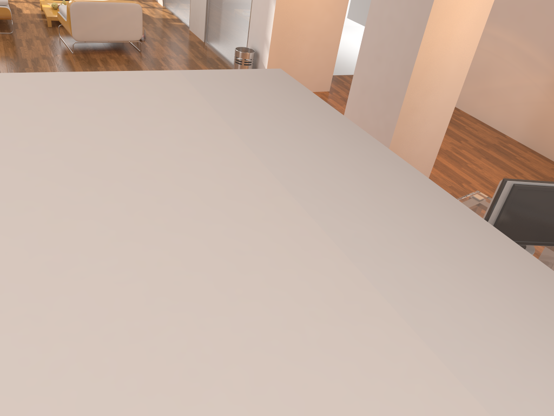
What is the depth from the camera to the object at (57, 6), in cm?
734.7
